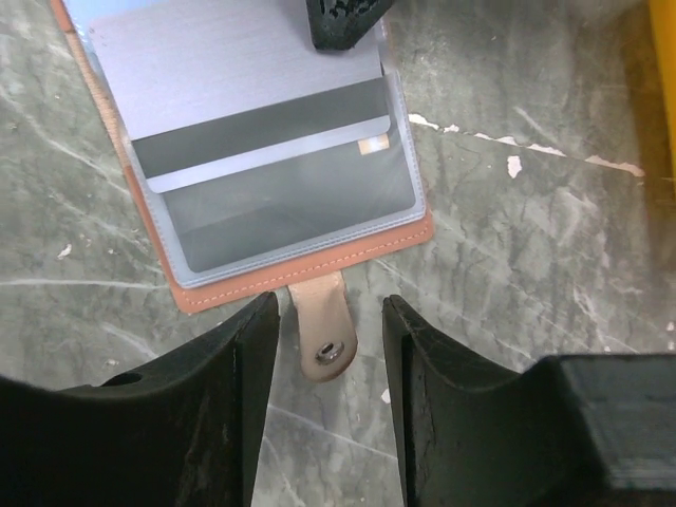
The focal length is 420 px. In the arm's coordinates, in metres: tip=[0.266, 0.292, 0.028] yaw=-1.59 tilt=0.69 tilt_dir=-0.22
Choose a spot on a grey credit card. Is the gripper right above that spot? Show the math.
Grey credit card: at (232, 63)
Where the gripper would land: (330, 282)
Error right in the image: about -0.034 m
Error up in the image: about 0.078 m
Image right, in the arm's axes = (cos(yaw), sin(yaw)) = (cos(-1.59), sin(-1.59)) = (-0.019, -1.000)
Image up, in the arm's axes = (-sin(yaw), cos(yaw)) = (1.000, -0.019)
Move = error right * image right + error up * image up = -0.034 * (-0.019, -1.000) + 0.078 * (1.000, -0.019) = (0.079, 0.033) m
Target = tip + move = (0.266, 0.292) + (0.079, 0.033) = (0.345, 0.325) m
Length of the move = sqrt(0.079^2 + 0.033^2) = 0.086 m
Lined up (within 0.02 m)? 0.086 >= 0.02, so no
